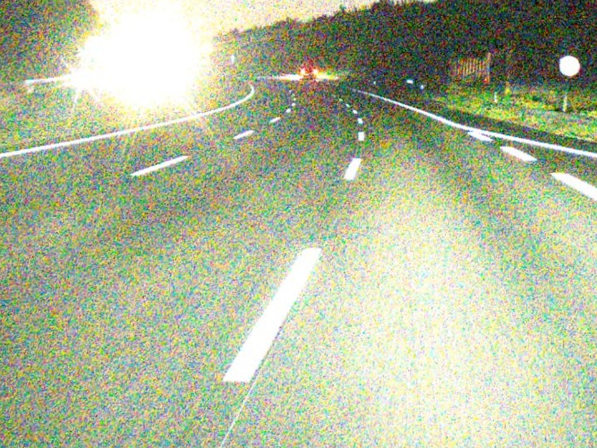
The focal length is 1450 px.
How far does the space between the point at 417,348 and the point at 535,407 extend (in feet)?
5.41

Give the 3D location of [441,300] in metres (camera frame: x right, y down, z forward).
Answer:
(1.04, 0.53, 10.48)

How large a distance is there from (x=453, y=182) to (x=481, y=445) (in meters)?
17.1

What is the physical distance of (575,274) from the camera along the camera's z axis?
11.9 metres

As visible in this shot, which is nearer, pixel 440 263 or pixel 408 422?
pixel 408 422

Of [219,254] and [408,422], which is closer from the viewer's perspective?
[408,422]

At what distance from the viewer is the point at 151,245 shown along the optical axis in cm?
1423

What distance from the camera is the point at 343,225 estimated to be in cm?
1630

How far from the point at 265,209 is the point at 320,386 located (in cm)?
1075

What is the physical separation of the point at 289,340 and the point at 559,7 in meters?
59.5

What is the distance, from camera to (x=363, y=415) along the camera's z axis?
6996 mm

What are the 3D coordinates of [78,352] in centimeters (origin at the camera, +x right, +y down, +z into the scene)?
(-123, 69, 848)

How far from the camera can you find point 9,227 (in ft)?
51.9

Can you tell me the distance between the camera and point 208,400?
7.22 m

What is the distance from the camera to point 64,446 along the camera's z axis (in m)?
6.40

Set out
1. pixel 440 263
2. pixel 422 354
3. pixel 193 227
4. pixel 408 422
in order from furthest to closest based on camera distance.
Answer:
pixel 193 227, pixel 440 263, pixel 422 354, pixel 408 422

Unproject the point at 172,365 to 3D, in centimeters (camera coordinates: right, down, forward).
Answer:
(-69, 74, 829)

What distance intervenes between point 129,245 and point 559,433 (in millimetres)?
8306

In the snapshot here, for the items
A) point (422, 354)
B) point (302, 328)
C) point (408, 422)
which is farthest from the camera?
point (302, 328)

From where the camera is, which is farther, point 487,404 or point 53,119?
point 53,119

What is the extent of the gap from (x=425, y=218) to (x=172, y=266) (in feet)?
16.5

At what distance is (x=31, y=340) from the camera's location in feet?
29.5

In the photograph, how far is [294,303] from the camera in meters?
10.5
